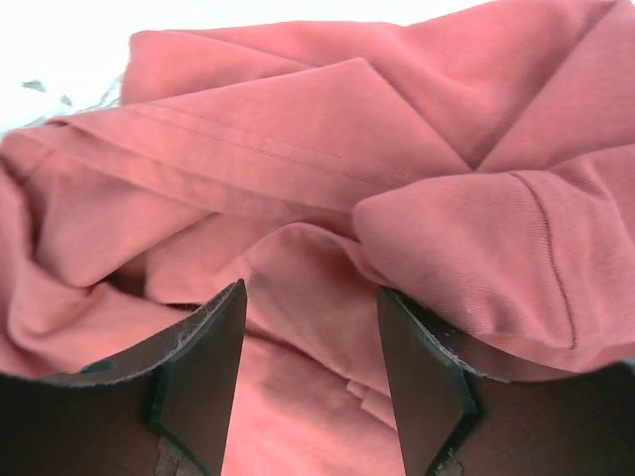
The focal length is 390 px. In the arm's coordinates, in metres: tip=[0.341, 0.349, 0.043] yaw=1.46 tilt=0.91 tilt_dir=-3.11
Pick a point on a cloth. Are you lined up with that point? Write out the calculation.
Cloth: pixel (444, 159)
Going straight down, the gripper lands at: (312, 291)
Gap right in the image ≈ 0.050 m
Gap up in the image ≈ 0.049 m
Image right, in the arm's axes = (cos(yaw), sin(yaw)) = (cos(1.46), sin(1.46)) = (0.111, 0.994)
Image up, in the arm's axes = (-sin(yaw), cos(yaw)) = (-0.994, 0.111)
Move = gap right · image right + gap up · image up = 0.050 · (0.111, 0.994) + 0.049 · (-0.994, 0.111) = (-0.043, 0.055) m
Target = tip + move = (0.341, 0.349) + (-0.043, 0.055) = (0.298, 0.404) m
Length of the move = √((-0.043)² + 0.055²) = 0.070 m
Lined up (within 0.02 m)? 0.070 ≥ 0.02, so no
